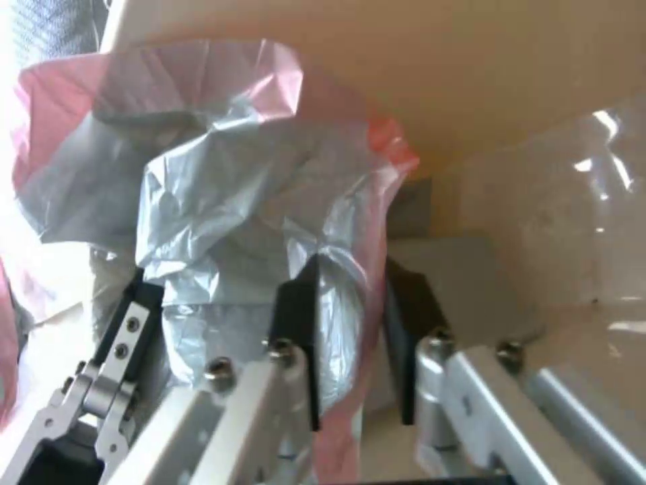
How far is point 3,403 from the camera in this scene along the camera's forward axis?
32.8 cm

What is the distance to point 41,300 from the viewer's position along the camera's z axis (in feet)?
1.12

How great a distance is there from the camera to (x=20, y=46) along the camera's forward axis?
0.50 meters

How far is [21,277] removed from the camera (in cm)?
32.6

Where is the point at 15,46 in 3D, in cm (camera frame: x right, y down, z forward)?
(-48.1, -23.0, 50.3)

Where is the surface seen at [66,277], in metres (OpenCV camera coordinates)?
(-0.263, 0.025, 0.327)

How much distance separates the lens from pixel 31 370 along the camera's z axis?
342mm

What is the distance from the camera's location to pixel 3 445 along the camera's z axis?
1.050 ft

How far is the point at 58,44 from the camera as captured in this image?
0.47 metres

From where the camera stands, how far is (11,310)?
33.1 centimetres

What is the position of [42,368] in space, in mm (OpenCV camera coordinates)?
(-300, 99, 341)

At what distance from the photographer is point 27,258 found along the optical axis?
0.32m
